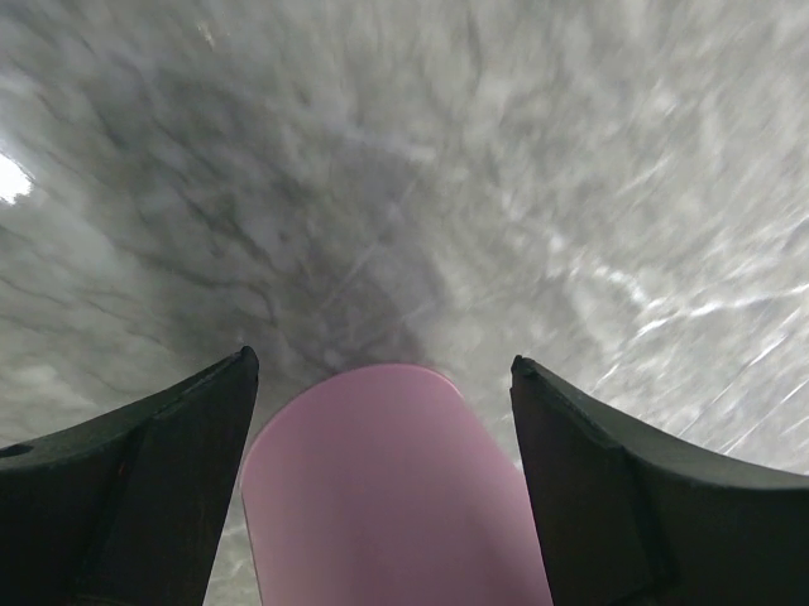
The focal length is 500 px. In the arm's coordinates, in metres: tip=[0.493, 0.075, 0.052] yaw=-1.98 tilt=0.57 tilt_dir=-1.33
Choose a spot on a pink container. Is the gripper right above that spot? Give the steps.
Pink container: at (436, 495)
Going straight down, the gripper lands at: (341, 308)
Offset right in the picture ≈ 0.006 m
Offset up in the picture ≈ -0.036 m
Picture right, in the arm's axes = (cos(yaw), sin(yaw)) = (cos(-1.98), sin(-1.98)) = (-0.398, -0.917)
Picture up, in the arm's axes = (-sin(yaw), cos(yaw)) = (0.917, -0.398)
Move = offset right × picture right + offset up × picture up = 0.006 × (-0.398, -0.917) + (-0.036) × (0.917, -0.398) = (-0.035, 0.009) m
New position = tip + move = (0.493, 0.075) + (-0.035, 0.009) = (0.458, 0.084) m
Length of the move = √((-0.035)² + 0.009²) = 0.036 m
Lined up (within 0.02 m)? 0.036 ≥ 0.02, so no
